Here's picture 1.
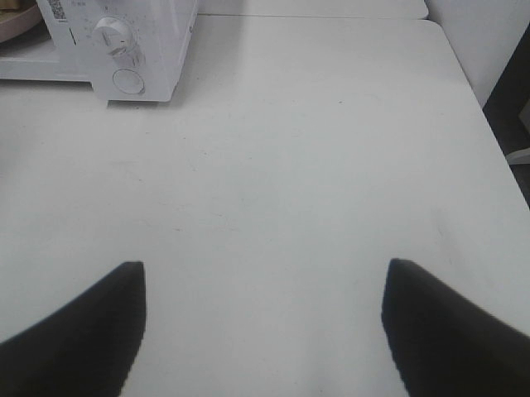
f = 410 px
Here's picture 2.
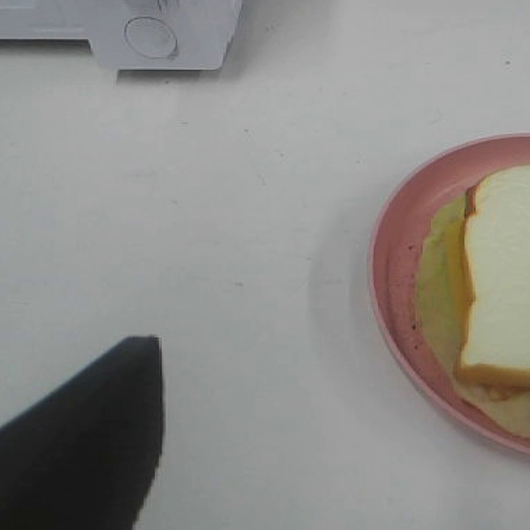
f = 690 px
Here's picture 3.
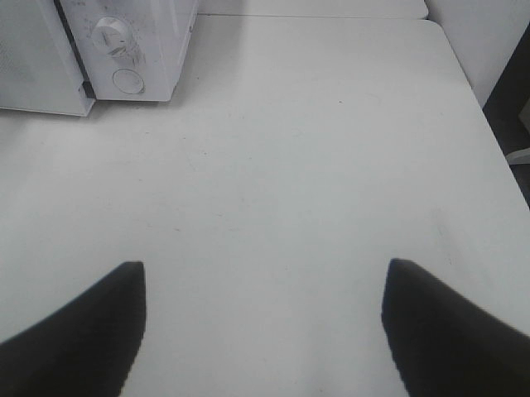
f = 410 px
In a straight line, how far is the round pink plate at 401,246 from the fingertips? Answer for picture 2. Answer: 30.4 centimeters
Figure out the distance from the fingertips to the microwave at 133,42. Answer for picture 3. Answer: 41.1 centimeters
